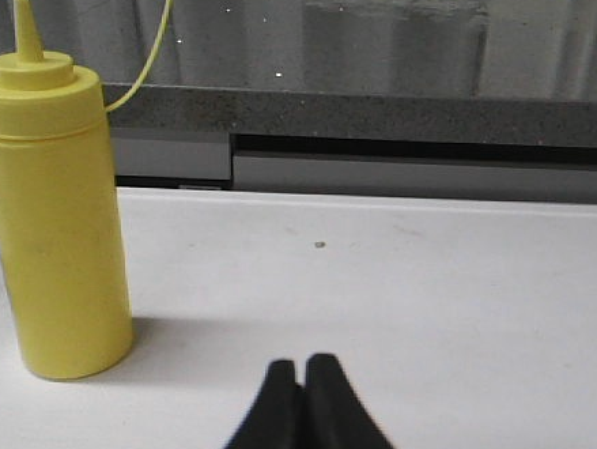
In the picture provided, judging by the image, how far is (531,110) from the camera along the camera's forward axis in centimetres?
54.6

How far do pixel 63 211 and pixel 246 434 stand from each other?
0.266m

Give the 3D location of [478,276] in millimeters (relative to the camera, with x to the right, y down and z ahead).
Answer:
(129, 38, 481)

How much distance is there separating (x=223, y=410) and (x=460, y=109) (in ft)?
1.054

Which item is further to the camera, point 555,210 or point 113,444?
point 555,210

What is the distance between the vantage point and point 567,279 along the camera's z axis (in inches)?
18.94

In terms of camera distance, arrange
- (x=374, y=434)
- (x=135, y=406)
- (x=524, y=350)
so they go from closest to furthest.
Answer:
(x=374, y=434), (x=135, y=406), (x=524, y=350)

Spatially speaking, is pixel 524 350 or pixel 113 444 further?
pixel 524 350

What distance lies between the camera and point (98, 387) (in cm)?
37.2

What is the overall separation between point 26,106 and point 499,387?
0.939 ft

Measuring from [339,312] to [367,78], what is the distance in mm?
246

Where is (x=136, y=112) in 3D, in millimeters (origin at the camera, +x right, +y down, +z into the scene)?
(-136, -95, 567)

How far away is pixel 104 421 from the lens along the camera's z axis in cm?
35.0

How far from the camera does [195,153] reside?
600 millimetres

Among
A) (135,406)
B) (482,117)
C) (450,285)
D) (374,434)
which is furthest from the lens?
(482,117)

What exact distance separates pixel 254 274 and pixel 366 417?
1.292 feet

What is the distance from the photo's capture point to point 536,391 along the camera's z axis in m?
0.376

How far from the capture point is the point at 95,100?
12.82 inches

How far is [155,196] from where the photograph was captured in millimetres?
591

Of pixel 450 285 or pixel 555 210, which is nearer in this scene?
pixel 450 285

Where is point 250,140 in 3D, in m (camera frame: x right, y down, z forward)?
(-0.043, -0.075, 0.598)

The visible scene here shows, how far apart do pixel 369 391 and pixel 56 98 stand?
0.222 meters

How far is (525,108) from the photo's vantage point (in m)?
0.546
